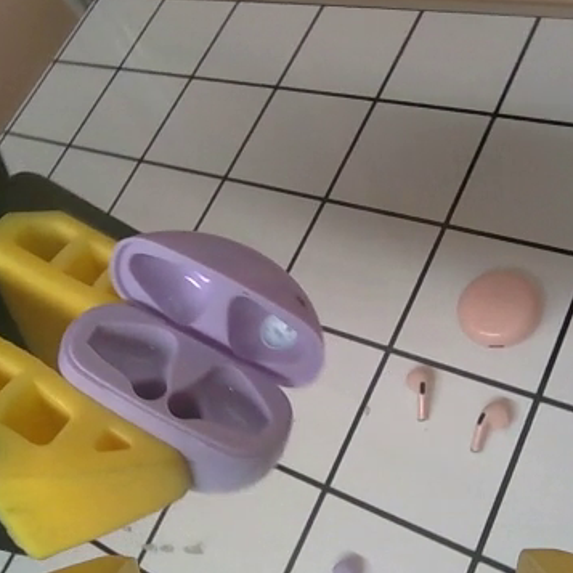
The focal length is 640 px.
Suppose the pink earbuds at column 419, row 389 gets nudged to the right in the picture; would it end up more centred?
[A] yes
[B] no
B

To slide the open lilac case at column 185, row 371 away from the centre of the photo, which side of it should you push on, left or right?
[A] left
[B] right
B

